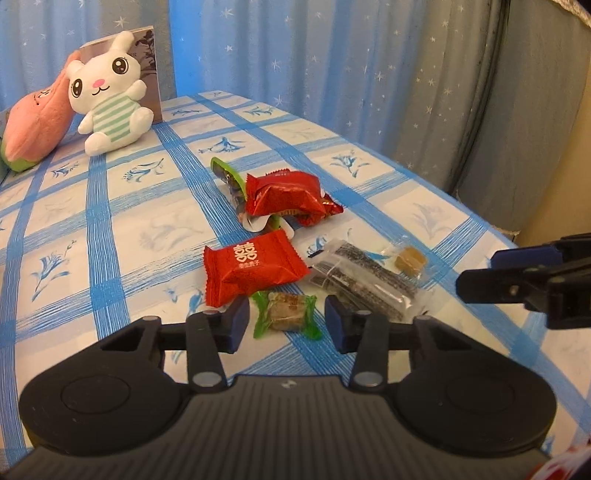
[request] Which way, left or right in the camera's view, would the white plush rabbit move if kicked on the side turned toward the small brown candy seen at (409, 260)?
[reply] left
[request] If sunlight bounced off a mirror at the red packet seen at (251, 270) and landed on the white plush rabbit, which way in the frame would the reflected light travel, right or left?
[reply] left
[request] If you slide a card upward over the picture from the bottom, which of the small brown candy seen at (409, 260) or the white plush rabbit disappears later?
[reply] the white plush rabbit
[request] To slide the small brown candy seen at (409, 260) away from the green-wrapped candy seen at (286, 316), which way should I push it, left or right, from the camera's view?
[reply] right
